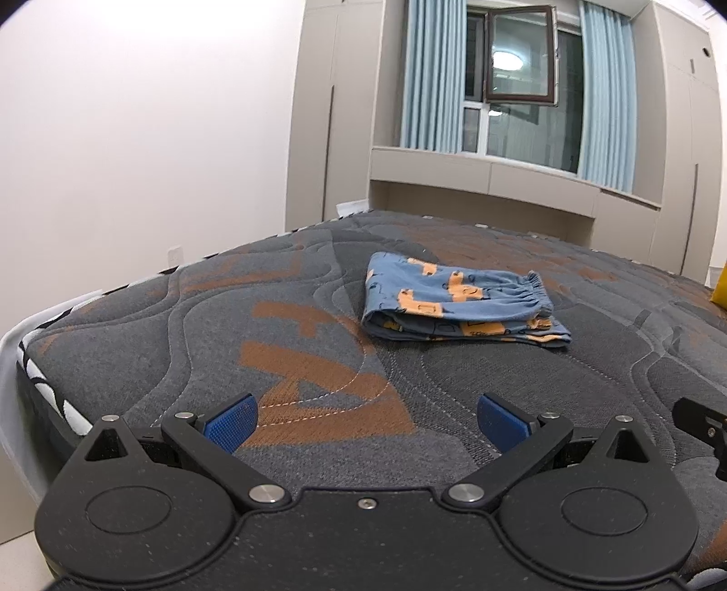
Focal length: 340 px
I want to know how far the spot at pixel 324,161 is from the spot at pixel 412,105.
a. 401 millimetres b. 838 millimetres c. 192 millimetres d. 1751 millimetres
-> b.
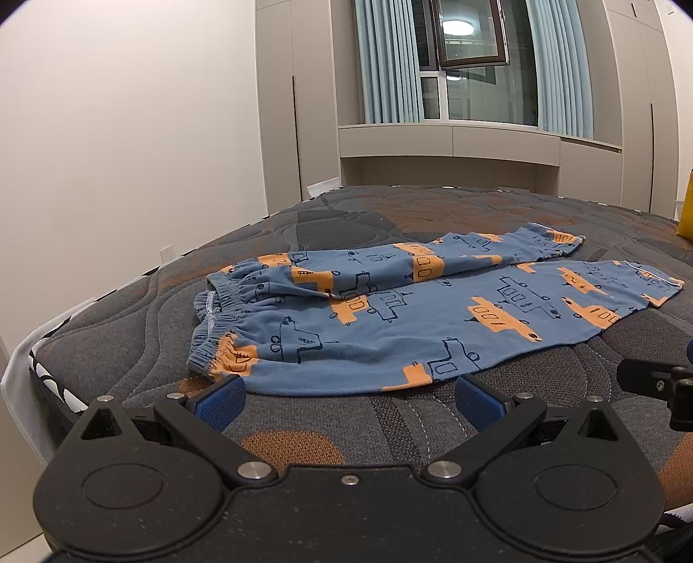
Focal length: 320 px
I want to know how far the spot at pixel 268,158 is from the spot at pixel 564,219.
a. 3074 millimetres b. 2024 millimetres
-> b.
